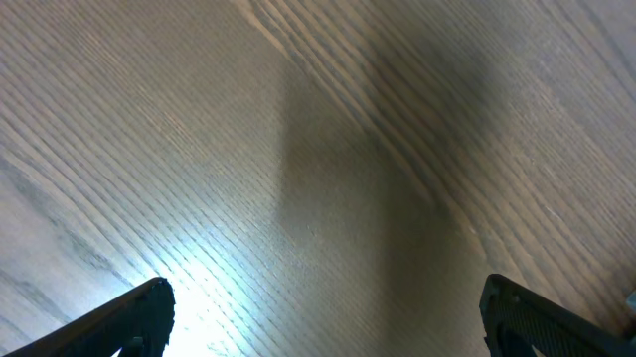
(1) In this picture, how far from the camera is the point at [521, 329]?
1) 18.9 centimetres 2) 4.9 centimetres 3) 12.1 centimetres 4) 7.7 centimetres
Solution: 4) 7.7 centimetres
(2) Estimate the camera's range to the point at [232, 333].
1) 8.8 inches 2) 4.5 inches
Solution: 1) 8.8 inches
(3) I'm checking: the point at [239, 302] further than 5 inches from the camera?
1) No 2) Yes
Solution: 2) Yes
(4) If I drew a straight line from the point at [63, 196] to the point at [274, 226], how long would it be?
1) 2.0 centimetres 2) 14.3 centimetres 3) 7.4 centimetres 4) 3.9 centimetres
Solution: 2) 14.3 centimetres
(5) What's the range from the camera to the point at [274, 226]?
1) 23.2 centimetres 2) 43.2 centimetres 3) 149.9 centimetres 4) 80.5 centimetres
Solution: 1) 23.2 centimetres
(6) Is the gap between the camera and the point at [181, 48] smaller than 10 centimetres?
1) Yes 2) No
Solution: 2) No
